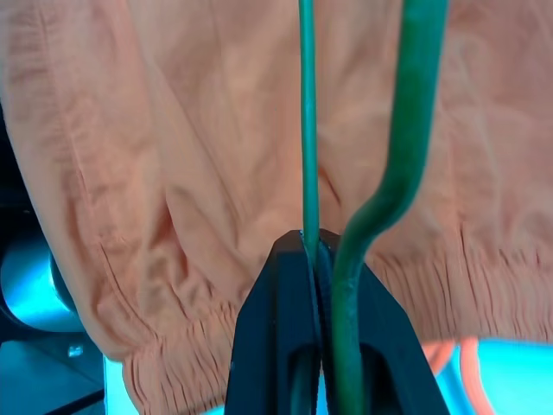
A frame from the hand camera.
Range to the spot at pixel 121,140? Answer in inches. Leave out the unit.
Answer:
5
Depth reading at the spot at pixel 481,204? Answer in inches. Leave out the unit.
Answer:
5
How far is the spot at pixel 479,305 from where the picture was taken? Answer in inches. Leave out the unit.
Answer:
5
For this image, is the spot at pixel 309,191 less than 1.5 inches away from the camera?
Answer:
no
